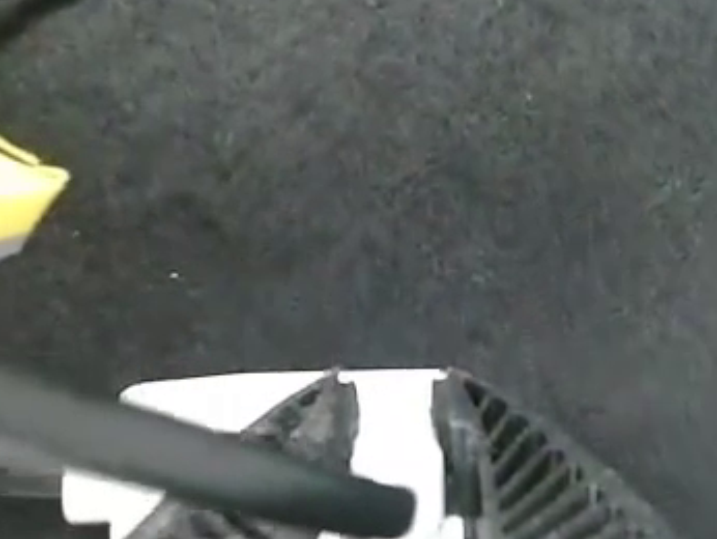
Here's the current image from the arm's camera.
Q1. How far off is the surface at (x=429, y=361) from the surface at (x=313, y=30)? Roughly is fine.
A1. Just about 6 centimeters.

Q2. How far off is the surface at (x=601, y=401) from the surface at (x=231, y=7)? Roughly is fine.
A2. Just about 9 centimeters.

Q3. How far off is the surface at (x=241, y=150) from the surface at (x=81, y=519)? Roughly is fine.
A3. Just about 6 centimeters.

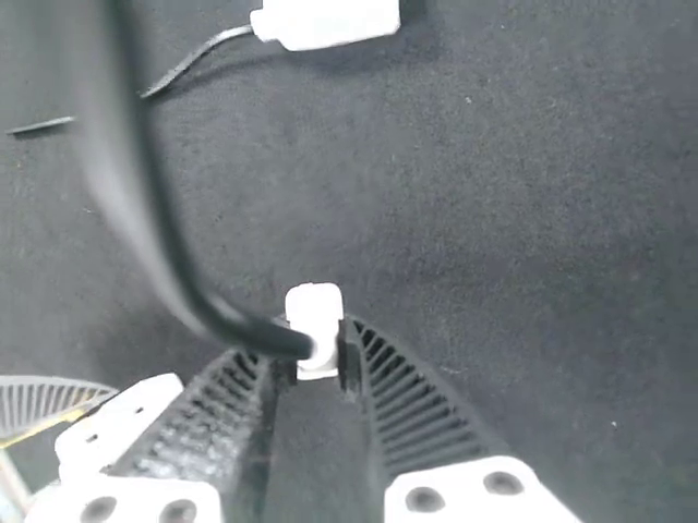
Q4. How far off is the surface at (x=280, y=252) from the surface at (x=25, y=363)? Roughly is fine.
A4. Just about 12 centimeters.

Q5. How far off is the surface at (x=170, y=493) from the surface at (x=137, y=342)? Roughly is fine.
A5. Just about 14 centimeters.

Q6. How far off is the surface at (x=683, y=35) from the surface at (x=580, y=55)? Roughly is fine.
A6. Just about 4 centimeters.

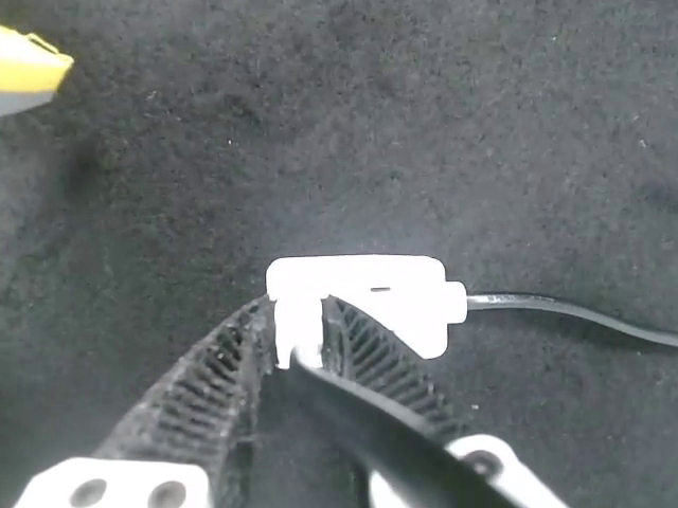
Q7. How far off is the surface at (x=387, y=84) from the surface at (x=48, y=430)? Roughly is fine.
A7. Just about 14 centimeters.

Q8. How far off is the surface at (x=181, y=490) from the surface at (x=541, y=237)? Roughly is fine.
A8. Just about 12 centimeters.

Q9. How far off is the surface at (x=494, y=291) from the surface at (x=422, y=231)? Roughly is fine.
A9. Just about 3 centimeters.

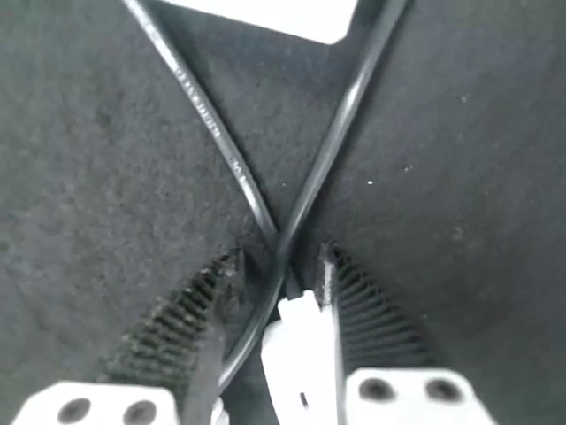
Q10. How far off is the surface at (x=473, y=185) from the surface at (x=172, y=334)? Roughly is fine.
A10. Just about 9 centimeters.

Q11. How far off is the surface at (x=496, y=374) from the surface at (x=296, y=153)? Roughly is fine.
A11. Just about 10 centimeters.

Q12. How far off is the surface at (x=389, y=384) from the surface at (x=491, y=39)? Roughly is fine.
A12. Just about 8 centimeters.

